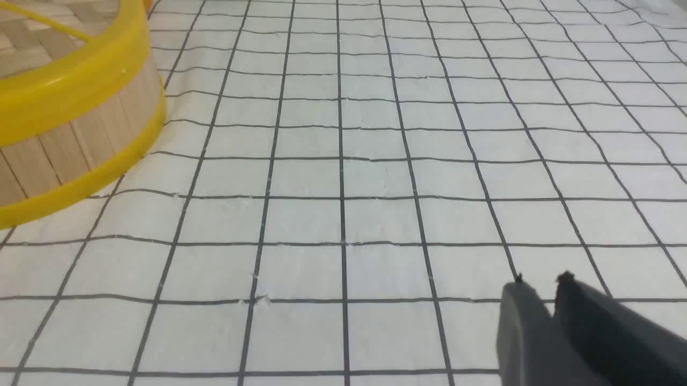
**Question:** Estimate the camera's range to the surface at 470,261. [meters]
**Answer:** 0.282 m

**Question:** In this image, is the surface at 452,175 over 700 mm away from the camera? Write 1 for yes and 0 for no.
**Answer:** 0

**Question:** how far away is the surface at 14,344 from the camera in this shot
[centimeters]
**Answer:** 23.2 cm

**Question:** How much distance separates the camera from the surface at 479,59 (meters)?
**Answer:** 0.467 m

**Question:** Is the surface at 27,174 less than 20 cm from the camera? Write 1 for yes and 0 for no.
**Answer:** 0

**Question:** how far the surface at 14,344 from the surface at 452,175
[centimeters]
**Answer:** 26.8 cm

